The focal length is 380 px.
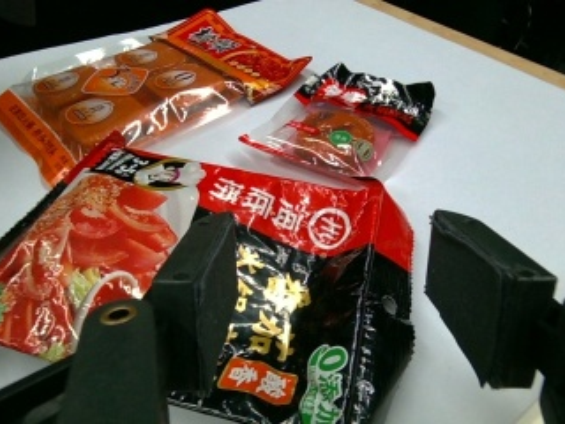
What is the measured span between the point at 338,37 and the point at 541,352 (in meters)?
0.456

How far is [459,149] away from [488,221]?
80mm

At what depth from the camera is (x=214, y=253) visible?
0.072 meters

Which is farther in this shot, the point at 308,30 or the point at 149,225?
the point at 308,30

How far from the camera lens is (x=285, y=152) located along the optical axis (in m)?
0.282

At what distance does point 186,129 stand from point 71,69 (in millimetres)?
136

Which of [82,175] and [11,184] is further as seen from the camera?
[11,184]

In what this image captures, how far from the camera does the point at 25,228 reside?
0.681 feet

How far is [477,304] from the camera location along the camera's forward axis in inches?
3.01

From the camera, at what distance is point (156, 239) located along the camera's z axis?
0.205 m

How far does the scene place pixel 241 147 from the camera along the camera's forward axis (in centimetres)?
31.4

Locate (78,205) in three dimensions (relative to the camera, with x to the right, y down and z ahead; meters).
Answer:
(-0.111, -0.003, 0.212)

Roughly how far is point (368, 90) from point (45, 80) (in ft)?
0.962

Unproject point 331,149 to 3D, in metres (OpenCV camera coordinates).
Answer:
(0.035, -0.045, 0.277)

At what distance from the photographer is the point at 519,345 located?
0.070 metres

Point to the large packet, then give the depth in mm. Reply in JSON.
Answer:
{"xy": [124, 234], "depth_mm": 204}

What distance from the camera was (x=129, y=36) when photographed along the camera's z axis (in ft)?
1.553

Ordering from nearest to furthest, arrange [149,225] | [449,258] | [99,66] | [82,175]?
1. [449,258]
2. [149,225]
3. [82,175]
4. [99,66]
